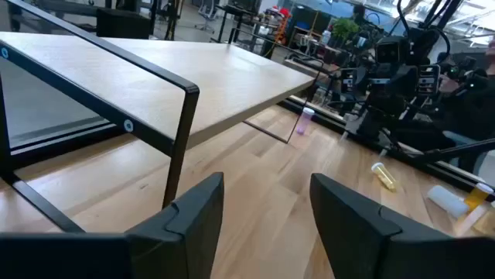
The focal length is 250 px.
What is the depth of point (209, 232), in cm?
7.9
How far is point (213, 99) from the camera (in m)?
0.216
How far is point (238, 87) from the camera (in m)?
0.269
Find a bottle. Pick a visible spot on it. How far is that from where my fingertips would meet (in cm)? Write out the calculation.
Where the fingertips would meet: at (272, 185), depth ≈ 11.0 cm
Bottle: at (385, 177), depth ≈ 51.5 cm
Ahead = object depth - fingertip depth = 51.5 - 11.0 = 40.5 cm
Right of the fingertips ≈ 27.2 cm
Down from the fingertips ≈ 5.6 cm
Total distance = √(ahead² + right² + down²) = √(40.5² + 27.2² + 5.6²) = 49.1 cm
